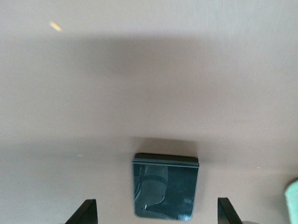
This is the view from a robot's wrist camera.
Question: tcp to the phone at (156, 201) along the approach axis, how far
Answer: 80 millimeters

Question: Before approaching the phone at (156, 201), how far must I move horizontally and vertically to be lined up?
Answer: 6 millimeters left; 40 millimeters down

